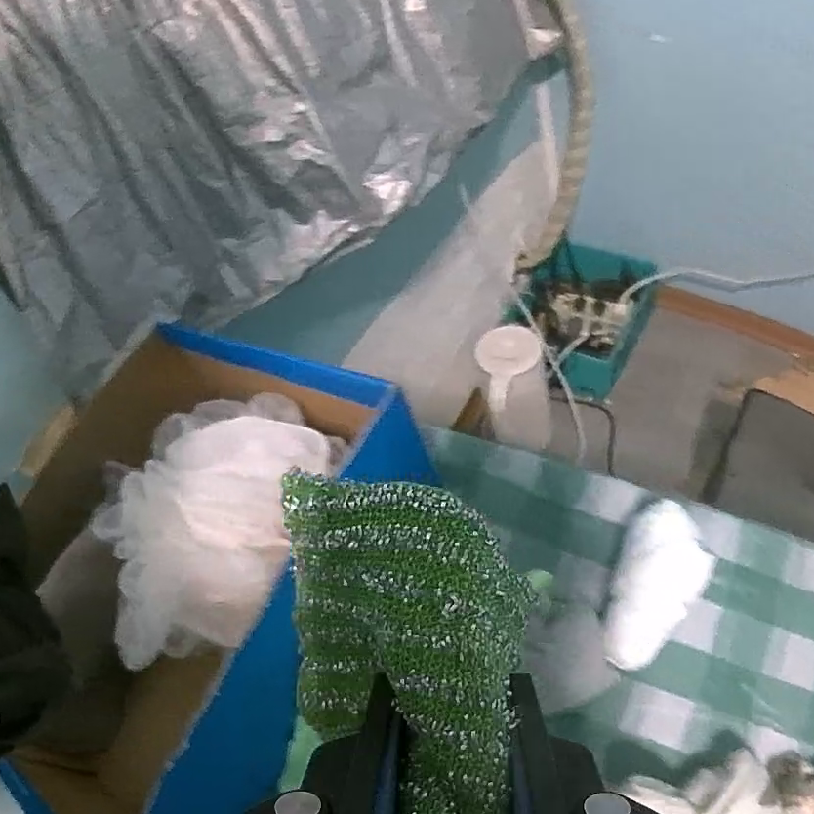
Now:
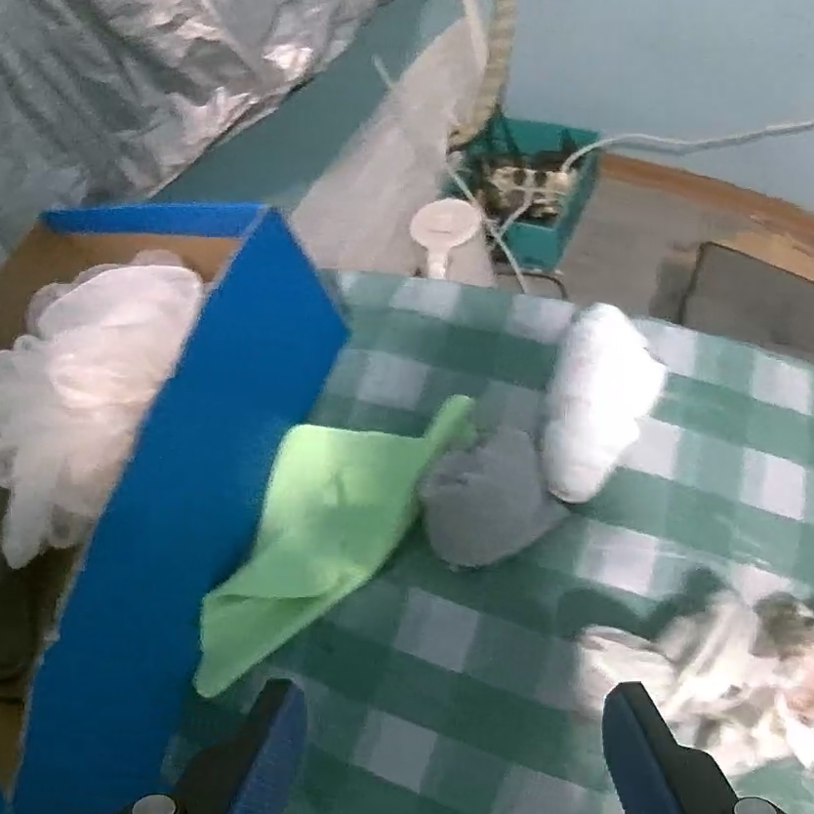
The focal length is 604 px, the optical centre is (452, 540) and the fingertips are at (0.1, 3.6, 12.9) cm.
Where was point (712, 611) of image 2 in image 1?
[731, 767]
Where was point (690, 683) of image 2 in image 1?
out of view
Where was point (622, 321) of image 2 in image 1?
[679, 513]
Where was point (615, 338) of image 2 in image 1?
[673, 530]
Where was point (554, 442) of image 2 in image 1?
[616, 619]
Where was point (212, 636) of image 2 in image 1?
[299, 749]
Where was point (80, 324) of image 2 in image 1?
[212, 466]
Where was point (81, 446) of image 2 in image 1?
[209, 578]
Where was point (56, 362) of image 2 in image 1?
[189, 499]
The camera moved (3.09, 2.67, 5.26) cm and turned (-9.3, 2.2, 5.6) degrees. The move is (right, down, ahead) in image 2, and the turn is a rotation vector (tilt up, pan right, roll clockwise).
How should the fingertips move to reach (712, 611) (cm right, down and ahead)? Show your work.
Same point in image 1: (731, 767)
Lens distortion: too large to triangulate
Depth by eye ~ 22.5 cm
Right of the camera ~ 10.5 cm
Down from the camera ~ 2.8 cm
From the fingertips = (right, down, depth) - fingertips = (10.5, 2.8, 22.5) - (0.1, 3.6, 12.9) = (10.4, -0.8, 9.6) cm
Between the fingers? no
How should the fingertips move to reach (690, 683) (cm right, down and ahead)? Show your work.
Same point in image 1: out of view, so can't triangulate
Depth by eye ~ 21.4 cm
Right of the camera ~ 9.1 cm
Down from the camera ~ 5.4 cm
From the fingertips = (right, down, depth) - fingertips = (9.1, 5.4, 21.4) - (0.1, 3.6, 12.9) = (9.0, 1.8, 8.5) cm
Between the fingers? no
